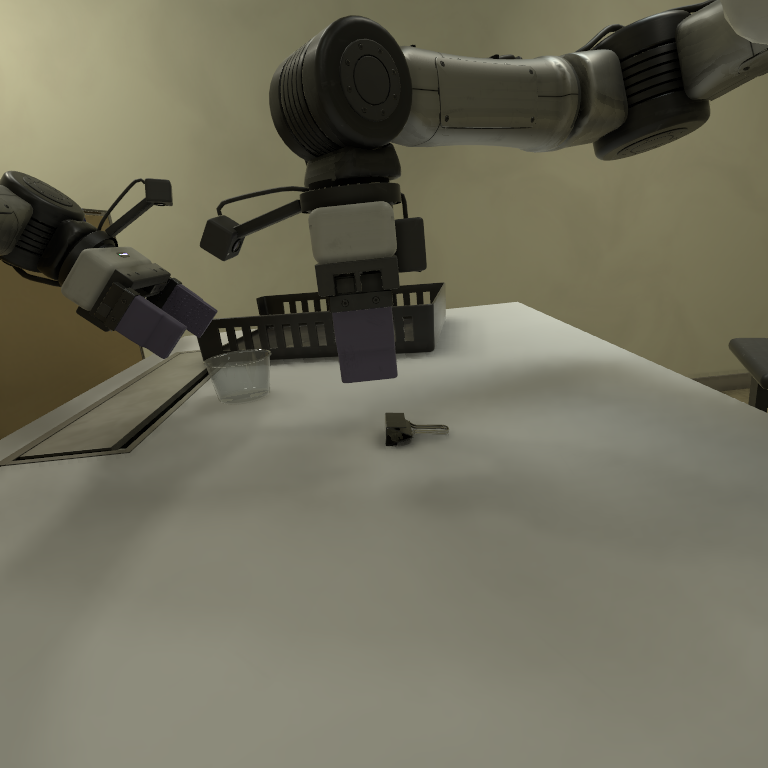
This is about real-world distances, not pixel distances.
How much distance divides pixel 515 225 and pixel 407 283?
0.534m

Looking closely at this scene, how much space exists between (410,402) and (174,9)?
2.226 m

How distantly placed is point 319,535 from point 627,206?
237.8 centimetres

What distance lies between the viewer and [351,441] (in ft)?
1.334

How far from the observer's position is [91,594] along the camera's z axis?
252 mm

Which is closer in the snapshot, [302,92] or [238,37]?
[302,92]

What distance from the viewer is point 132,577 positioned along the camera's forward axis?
0.860ft

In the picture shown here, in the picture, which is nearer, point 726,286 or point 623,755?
point 623,755

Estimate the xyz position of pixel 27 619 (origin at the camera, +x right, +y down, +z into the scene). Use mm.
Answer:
(-169, 112, 239)

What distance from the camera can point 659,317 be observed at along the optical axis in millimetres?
2351

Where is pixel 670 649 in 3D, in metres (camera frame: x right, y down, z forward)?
(0.107, 0.099, 0.187)

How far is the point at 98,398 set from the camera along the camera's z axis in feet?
2.008

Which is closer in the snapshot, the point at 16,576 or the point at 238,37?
the point at 16,576

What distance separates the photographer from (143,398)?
58.6 centimetres

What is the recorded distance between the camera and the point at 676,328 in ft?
7.772

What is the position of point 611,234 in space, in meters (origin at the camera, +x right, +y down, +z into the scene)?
(1.011, -0.665, 2.236)

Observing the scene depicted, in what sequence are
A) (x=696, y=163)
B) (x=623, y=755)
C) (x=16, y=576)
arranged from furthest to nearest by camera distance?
(x=696, y=163)
(x=16, y=576)
(x=623, y=755)

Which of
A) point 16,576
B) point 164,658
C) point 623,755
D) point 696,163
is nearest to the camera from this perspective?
point 623,755

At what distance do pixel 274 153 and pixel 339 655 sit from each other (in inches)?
87.45

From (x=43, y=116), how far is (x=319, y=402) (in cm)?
228.5

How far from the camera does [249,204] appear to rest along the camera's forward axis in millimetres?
2151

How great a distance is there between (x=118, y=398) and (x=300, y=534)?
16.42 inches

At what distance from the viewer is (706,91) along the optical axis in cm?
42.3
